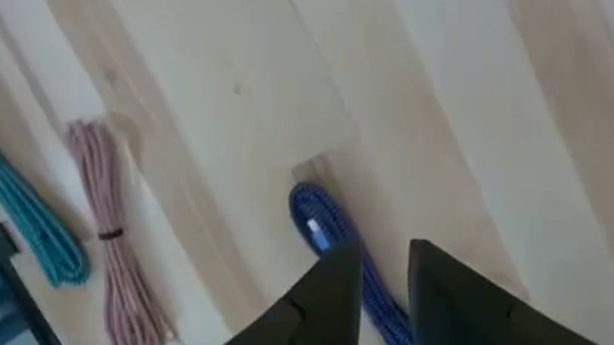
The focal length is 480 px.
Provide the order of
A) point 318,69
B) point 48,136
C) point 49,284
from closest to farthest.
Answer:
1. point 318,69
2. point 48,136
3. point 49,284

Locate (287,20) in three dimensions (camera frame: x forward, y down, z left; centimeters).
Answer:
(24.0, -7.5, 0.9)

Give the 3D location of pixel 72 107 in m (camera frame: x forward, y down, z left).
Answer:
(0.299, -0.039, 0.140)

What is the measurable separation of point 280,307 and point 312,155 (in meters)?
0.18

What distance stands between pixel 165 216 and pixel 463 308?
252 millimetres

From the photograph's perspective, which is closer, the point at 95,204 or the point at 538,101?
the point at 538,101

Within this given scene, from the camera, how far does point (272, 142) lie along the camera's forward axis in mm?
261

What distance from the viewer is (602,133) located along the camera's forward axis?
0.21m

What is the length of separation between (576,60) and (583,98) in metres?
0.02

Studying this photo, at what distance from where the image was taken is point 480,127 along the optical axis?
22.2 centimetres

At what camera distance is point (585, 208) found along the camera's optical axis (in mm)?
216

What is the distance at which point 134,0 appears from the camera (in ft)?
0.87

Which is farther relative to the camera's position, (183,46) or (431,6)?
(183,46)

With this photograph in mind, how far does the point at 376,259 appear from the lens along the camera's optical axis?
0.26 meters

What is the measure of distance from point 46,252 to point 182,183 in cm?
11.3

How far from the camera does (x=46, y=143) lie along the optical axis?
1.028 ft

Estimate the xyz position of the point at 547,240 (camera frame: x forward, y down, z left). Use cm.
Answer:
(22.6, 3.3, -11.6)

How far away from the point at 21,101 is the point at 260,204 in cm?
16.7

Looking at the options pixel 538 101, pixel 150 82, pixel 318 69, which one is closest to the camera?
pixel 538 101

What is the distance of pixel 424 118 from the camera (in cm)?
23.0

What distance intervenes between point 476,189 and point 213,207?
147mm

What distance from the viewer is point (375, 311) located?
26.1 cm

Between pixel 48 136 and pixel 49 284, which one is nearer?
pixel 48 136
